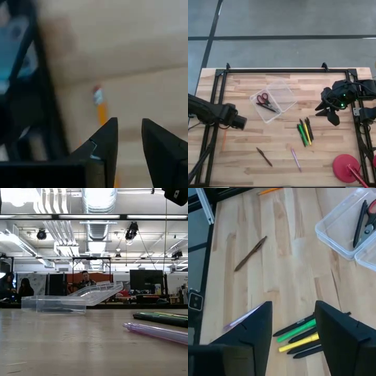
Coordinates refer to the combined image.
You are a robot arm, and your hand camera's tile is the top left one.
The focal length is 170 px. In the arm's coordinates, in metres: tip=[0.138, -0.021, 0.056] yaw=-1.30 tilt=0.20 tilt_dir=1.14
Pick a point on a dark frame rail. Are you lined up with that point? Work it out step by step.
Dark frame rail: at (47, 99)
Where the gripper would land: (134, 101)
Gap right in the image ≈ -0.088 m
Gap up in the image ≈ 0.002 m
Image right, in the arm's axes = (cos(yaw), sin(yaw)) = (cos(-1.30), sin(-1.30)) = (0.267, -0.964)
Image up, in the arm's axes = (-sin(yaw), cos(yaw)) = (0.964, 0.267)
Move = gap right × image right + gap up × image up = -0.088 × (0.267, -0.964) + 0.002 × (0.964, 0.267) = (-0.022, 0.085) m
Goal = tip + move = (0.138, -0.021) + (-0.022, 0.085) = (0.116, 0.064) m
Distance to move = √((-0.022)² + 0.085²) = 0.088 m
Lined up (within 0.02 m)? 0.088 ≥ 0.02, so no
